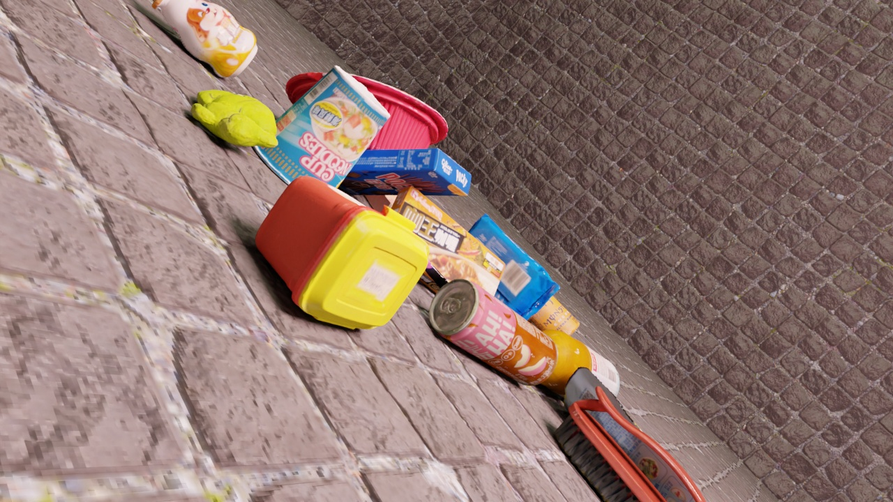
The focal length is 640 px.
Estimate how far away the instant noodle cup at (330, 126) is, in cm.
62.3
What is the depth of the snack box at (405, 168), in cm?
69.3
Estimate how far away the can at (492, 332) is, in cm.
62.0
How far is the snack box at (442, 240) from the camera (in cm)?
69.7
